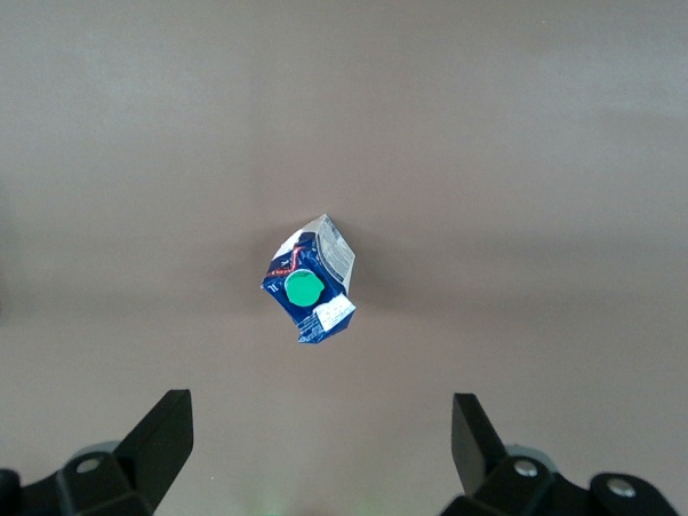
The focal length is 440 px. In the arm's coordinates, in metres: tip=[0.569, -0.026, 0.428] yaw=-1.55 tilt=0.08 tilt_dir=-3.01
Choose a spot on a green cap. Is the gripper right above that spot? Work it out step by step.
Green cap: at (303, 286)
Where the gripper would land: (341, 224)
Error right in the image ≈ -0.032 m
Error up in the image ≈ -0.025 m
Image right, in the arm's axes = (cos(yaw), sin(yaw)) = (cos(-1.55), sin(-1.55)) = (0.021, -1.000)
Image up, in the arm's axes = (-sin(yaw), cos(yaw)) = (1.000, 0.021)
Move = error right × image right + error up × image up = -0.032 × (0.021, -1.000) + (-0.025) × (1.000, 0.021) = (-0.026, 0.031) m
Target = tip + move = (0.569, -0.026) + (-0.026, 0.031) = (0.543, 0.005) m
Distance to move = √((-0.026)² + 0.031²) = 0.040 m
Lined up (within 0.02 m)? 0.040 ≥ 0.02, so no
